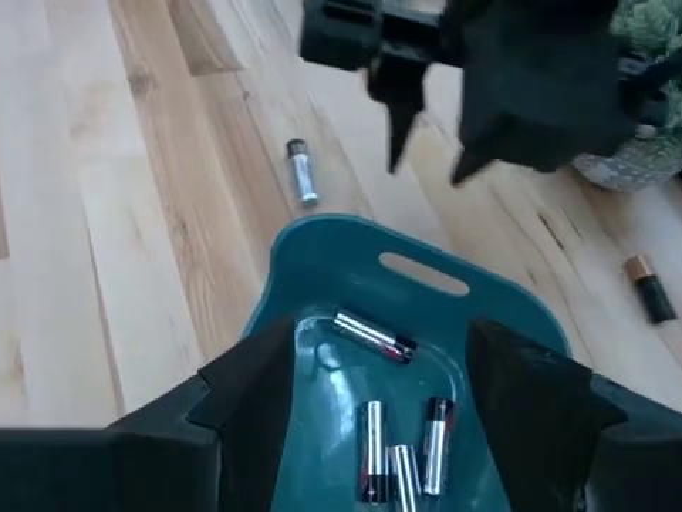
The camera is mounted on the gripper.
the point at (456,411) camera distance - 10.2 inches
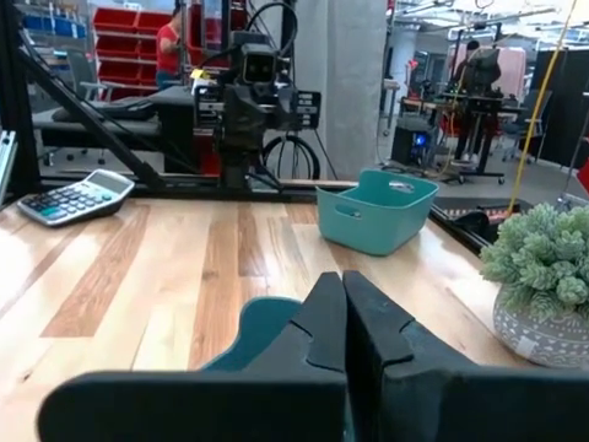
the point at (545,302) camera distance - 12.8 inches
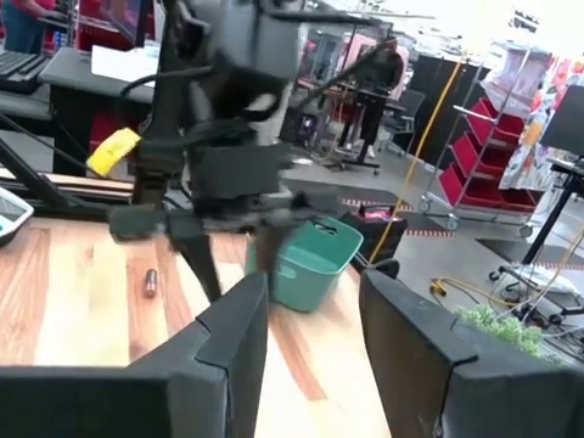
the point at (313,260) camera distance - 27.8 inches
